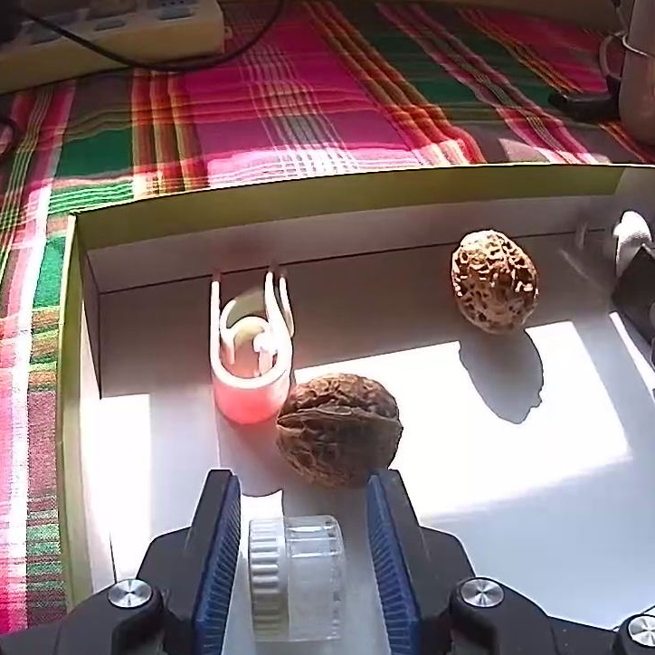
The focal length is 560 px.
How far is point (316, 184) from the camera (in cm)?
16.7
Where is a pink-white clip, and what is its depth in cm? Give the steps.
Position in the image: (253, 330)
Edge pixels: (251, 289), (251, 423)
Span in pixels = 423 - 289 = 134 px
Actual span ≈ 3.8 cm
Distance = focal length × actual span / span in pixels = 560 × 3.8 / 134 = 15.9 cm
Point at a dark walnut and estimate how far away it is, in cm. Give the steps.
Position in the image: (338, 424)
Edge pixels: (277, 430), (402, 430)
Span in pixels = 402 - 277 = 125 px
Actual span ≈ 3.0 cm
Distance = focal length × actual span / span in pixels = 560 × 3.0 / 125 = 13.4 cm
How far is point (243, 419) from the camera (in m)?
0.148
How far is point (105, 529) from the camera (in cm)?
12.6
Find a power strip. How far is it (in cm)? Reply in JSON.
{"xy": [167, 28], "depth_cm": 29.0}
